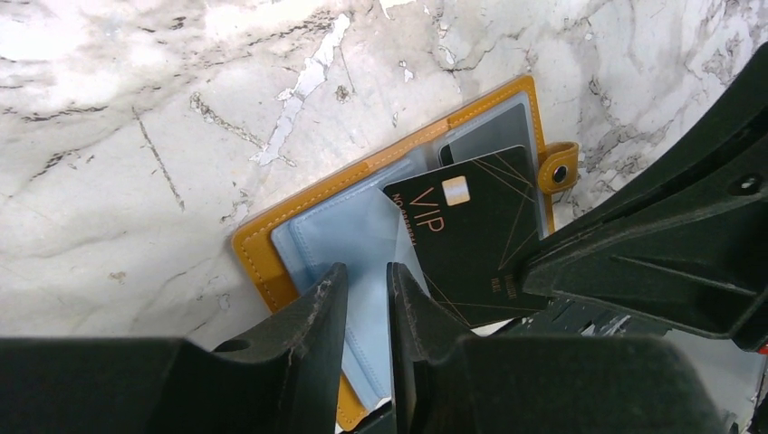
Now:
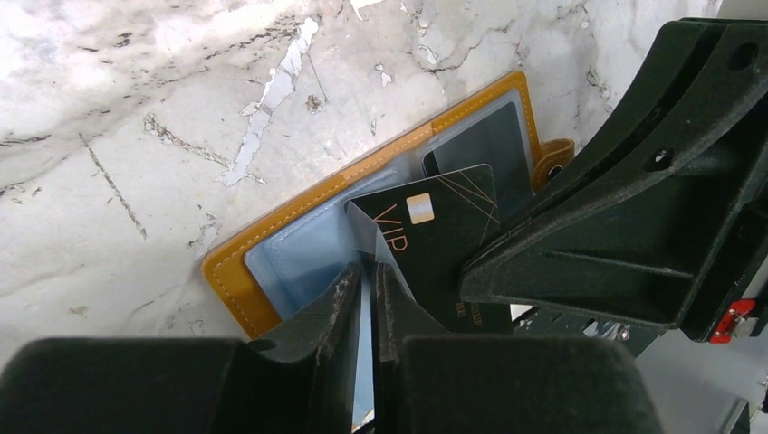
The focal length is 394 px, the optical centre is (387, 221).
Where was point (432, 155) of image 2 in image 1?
[448, 148]
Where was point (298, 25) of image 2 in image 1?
[332, 20]
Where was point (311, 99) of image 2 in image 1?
[340, 89]
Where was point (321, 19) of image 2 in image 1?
[353, 16]
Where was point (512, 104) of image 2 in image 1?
[521, 106]
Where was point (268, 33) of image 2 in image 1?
[305, 26]
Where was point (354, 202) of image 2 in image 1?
[379, 188]
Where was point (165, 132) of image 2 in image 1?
[208, 111]
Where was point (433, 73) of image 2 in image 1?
[450, 73]
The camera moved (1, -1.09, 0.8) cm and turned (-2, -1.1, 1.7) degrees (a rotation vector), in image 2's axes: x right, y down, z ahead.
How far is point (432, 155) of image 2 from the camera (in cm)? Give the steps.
In image 1: (448, 148)
Lens distortion: small
Corrected for the turn = (448, 148) rotated by (2, 1.1, -1.7) degrees = (454, 132)
Parallax in y = 132 - 155 = -23 px
Pixels from centre = 132 - 221 = -89 px
Depth = (focal length * move down - pixels from centre * move ahead) / parallax = (394 * (-1.09) - (-89) * 0.8) / (-23) = (-429.46 - (-71.2)) / (-23) = -358.26 / (-23) = 15.6 cm
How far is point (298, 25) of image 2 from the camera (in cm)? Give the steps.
In image 1: (332, 20)
Lens distortion: small
Corrected for the turn = (332, 20) rotated by (2, 1.1, -1.7) degrees = (333, 5)
Parallax in x = 333 - 298 = 35 px
Pixels from centre = 333 - 387 = -54 px
Depth = (focal length * move right - pixels from centre * move ahead) / parallax = (394 * 1 - (-54) * 0.8) / 35 = (394 - (-43.2)) / 35 = 437.2 / 35 = 12.5 cm
